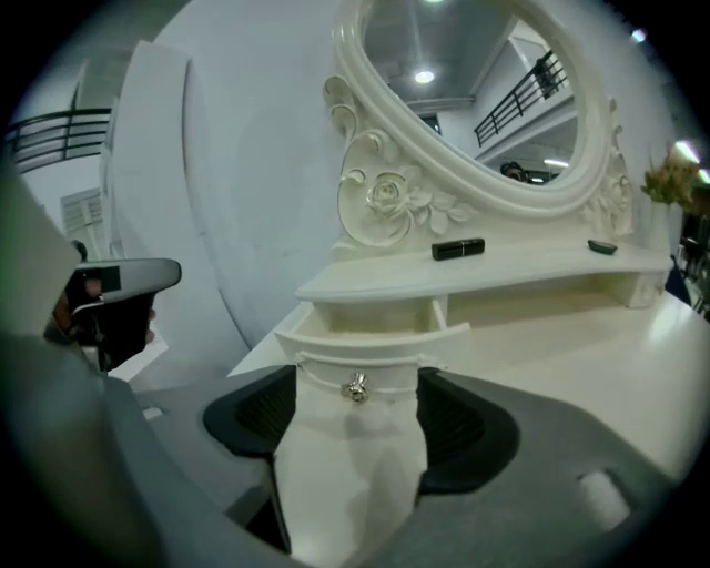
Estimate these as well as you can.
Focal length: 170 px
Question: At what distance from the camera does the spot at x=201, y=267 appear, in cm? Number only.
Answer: 44

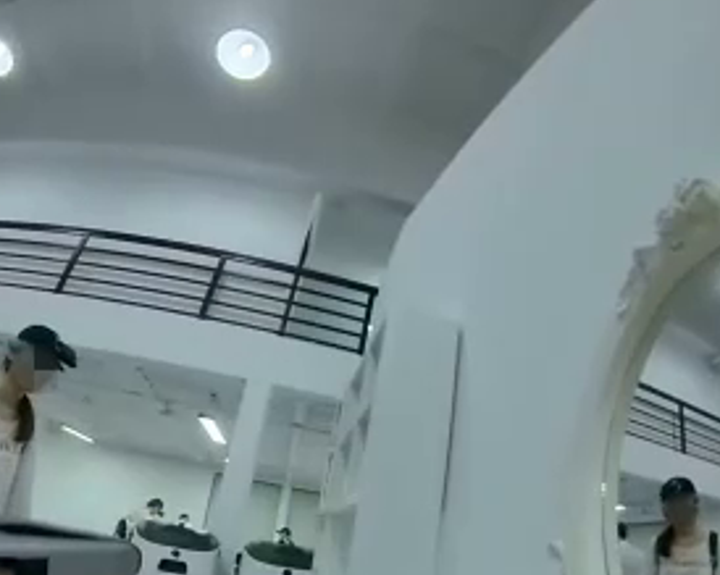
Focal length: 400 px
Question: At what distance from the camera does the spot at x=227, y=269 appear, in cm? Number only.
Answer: 418

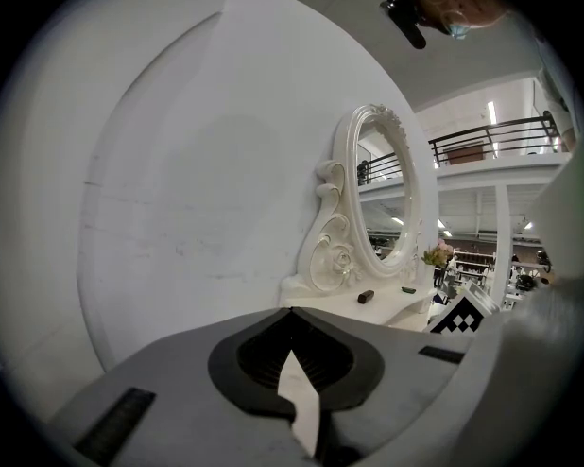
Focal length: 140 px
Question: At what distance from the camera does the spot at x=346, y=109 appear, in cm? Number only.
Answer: 40

